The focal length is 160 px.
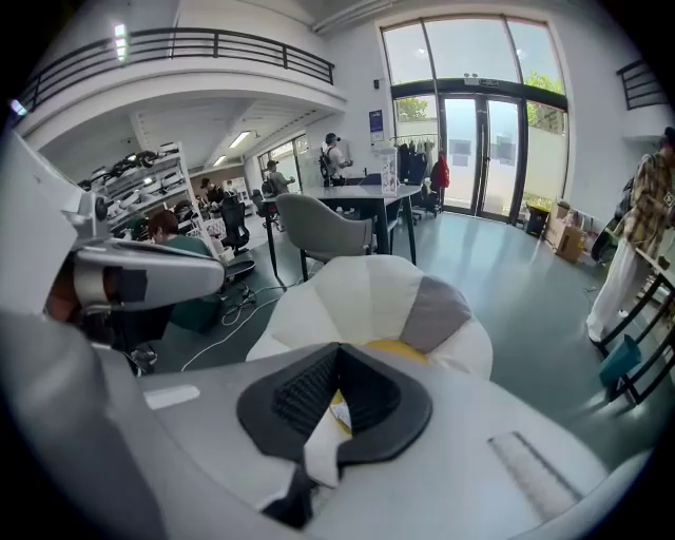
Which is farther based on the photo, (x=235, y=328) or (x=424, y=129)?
(x=424, y=129)

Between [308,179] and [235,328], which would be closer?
[235,328]

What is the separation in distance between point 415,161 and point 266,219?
8.013ft

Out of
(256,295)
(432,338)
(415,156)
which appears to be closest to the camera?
(432,338)

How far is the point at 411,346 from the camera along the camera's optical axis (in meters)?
0.57

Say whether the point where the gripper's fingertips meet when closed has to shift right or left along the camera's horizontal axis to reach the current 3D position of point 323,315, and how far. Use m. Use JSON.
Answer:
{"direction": "left", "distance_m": 0.056}

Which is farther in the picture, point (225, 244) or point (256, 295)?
point (225, 244)

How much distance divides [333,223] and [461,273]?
135.2cm

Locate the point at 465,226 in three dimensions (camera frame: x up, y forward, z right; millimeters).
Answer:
(673, 2175, 2065)

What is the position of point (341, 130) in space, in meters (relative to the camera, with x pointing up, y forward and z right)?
(3.111, 2.954, 0.027)

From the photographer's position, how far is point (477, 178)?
84.86 inches

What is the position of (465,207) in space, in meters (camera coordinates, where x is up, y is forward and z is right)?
(1.185, 2.553, 2.483)

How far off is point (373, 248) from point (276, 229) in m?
3.76

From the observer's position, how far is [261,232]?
3.81 meters

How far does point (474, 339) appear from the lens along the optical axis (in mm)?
454

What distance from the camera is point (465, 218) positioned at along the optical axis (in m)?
2.48

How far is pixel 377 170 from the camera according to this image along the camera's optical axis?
303.0 cm

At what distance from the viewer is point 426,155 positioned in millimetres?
2116

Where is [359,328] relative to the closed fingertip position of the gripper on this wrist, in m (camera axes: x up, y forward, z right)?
(-0.192, 0.500, 0.083)

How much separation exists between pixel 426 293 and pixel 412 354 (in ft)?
0.82

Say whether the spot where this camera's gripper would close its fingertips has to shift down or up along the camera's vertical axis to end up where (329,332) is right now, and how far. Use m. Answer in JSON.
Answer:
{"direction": "down", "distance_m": 0.194}

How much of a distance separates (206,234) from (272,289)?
1360mm

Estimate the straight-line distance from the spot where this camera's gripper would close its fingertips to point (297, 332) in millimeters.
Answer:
460

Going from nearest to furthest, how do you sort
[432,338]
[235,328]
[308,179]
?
[432,338] → [235,328] → [308,179]

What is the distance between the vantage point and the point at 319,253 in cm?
74.1

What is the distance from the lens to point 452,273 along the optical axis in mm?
1279

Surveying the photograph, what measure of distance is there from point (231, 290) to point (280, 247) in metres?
0.95
